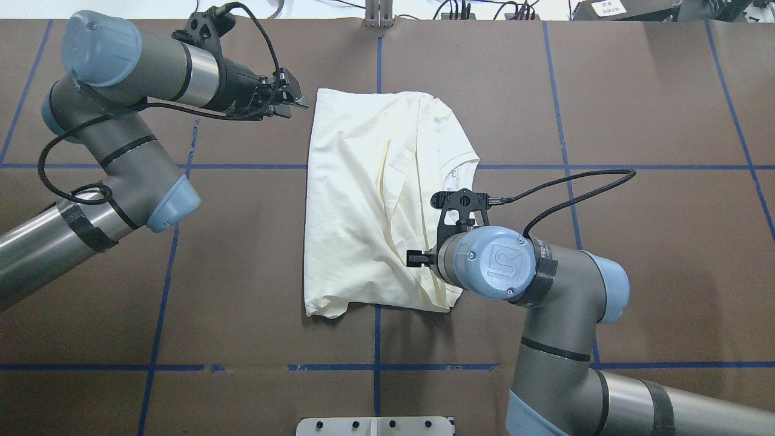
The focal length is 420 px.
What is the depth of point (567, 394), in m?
0.45
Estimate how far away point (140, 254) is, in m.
0.83
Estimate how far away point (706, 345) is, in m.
0.78
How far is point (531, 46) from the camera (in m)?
1.02
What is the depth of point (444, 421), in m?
0.71
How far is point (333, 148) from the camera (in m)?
0.90
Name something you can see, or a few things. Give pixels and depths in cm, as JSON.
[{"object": "aluminium frame post", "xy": [378, 13], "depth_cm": 99.1}]
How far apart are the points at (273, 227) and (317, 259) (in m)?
0.12
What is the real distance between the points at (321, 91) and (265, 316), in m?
0.50
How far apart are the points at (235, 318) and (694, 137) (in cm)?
103.6
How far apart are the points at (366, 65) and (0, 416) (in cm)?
95.6
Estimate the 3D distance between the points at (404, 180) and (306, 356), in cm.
38.7
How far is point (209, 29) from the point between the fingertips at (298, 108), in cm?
18.7
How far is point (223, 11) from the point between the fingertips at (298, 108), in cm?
19.4
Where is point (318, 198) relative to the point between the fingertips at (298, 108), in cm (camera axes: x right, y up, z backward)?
1.3, -14.9, -12.8
